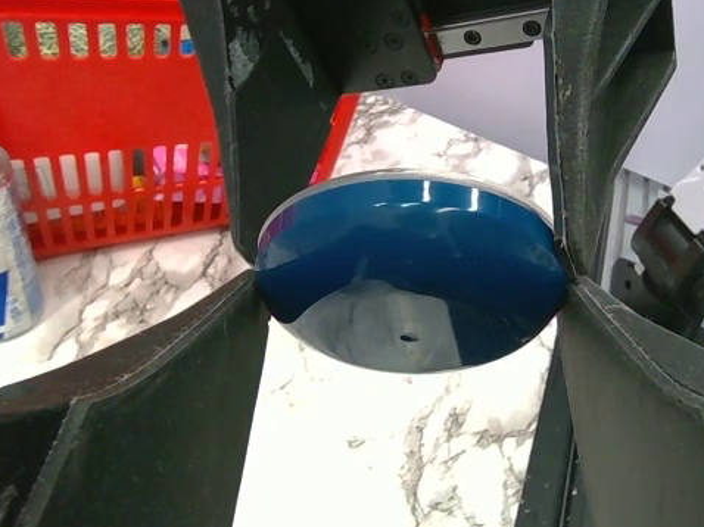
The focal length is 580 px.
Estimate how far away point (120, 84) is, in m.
0.373
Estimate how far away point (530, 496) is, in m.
0.414
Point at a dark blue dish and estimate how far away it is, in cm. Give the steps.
Pixel: (408, 281)
Endpoints: (257, 273), (566, 273)
Size in the image = 566 - 257 = 309 px
Actual size ≈ 6.7 cm
Depth = focal length × actual size / size in the image = 580 × 6.7 / 309 = 12.6 cm
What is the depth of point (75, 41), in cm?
34.1
